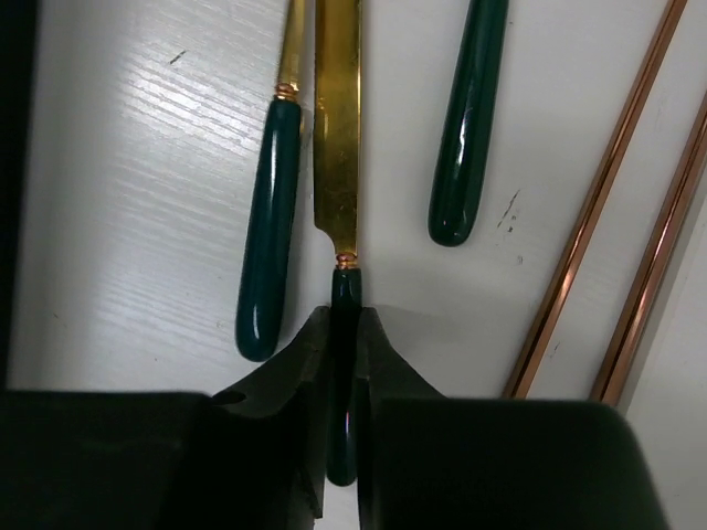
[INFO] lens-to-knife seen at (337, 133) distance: 0.13 metres
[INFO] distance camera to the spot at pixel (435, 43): 0.13 metres
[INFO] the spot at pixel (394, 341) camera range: 0.15 metres
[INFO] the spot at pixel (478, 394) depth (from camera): 0.16 metres
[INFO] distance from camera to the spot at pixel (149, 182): 0.14 metres
